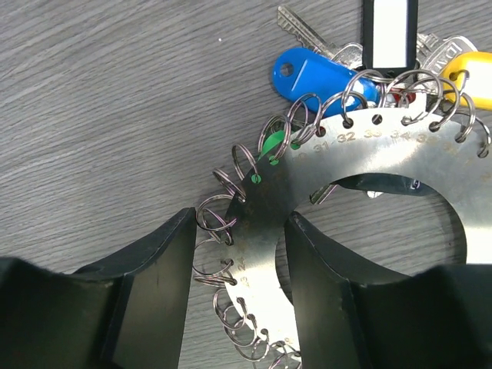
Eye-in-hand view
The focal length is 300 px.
- How big is the gap between the gripper tips and the yellow-headed key? A rough figure will do.
- 5 inches
